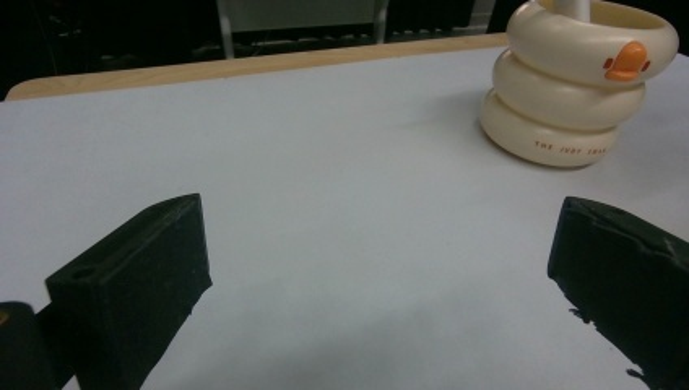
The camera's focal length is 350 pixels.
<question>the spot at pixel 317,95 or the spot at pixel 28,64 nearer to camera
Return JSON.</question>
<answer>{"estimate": "spot at pixel 317,95"}</answer>
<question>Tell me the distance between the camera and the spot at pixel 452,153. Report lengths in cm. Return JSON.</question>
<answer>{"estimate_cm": 27.5}</answer>
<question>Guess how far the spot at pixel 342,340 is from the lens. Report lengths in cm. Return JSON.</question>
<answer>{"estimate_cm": 16.0}</answer>
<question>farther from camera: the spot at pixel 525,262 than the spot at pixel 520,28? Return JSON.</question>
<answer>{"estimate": false}</answer>
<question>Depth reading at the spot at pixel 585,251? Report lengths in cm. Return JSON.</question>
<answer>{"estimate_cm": 7.6}</answer>
